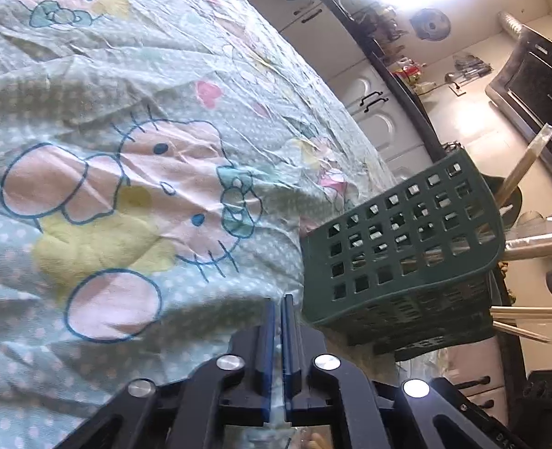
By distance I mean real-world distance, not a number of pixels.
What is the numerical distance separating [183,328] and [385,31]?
216.4 centimetres

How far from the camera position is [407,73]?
151.6 cm

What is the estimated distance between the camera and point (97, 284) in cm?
7.6

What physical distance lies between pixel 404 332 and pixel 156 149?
19.9cm

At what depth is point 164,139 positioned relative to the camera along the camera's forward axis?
0.124 m

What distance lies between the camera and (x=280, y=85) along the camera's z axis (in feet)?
0.920

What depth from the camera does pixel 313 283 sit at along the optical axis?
167mm

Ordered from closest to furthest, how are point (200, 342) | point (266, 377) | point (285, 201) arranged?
point (266, 377) → point (200, 342) → point (285, 201)

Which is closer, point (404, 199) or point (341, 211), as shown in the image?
point (404, 199)

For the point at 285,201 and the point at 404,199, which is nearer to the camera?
the point at 404,199

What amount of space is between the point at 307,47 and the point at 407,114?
72.2 cm

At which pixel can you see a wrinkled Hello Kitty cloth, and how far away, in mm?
(92, 155), 91 mm

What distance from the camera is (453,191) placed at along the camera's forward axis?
5.08 inches

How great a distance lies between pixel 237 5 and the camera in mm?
307

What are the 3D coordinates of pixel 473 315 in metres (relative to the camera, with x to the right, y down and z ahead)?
(0.139, 0.061, 0.155)

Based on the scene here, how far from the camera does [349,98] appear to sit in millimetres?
1280

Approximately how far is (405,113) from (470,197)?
3.404 ft

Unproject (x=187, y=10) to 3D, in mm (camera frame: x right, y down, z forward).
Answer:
(-81, -201, 199)

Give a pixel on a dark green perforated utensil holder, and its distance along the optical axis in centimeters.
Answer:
(404, 247), 13.6 centimeters
